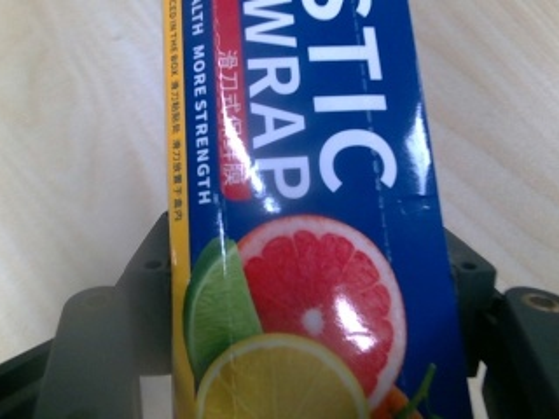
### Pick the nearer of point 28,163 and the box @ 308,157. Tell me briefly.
From the camera's viewpoint, the closer of point 28,163 and the box @ 308,157 is the box @ 308,157.

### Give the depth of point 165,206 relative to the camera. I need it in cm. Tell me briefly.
From the viewpoint of this photo, point 165,206 is 13.0cm away.

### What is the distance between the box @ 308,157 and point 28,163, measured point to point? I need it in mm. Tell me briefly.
The Euclidean distance from the box @ 308,157 to point 28,163 measures 119mm.

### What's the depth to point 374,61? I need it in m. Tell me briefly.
The camera is separated from point 374,61 by 0.067m.

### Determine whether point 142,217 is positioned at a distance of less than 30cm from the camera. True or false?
true

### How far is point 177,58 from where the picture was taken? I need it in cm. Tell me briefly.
In this image, the depth of point 177,58 is roughly 6.5cm.

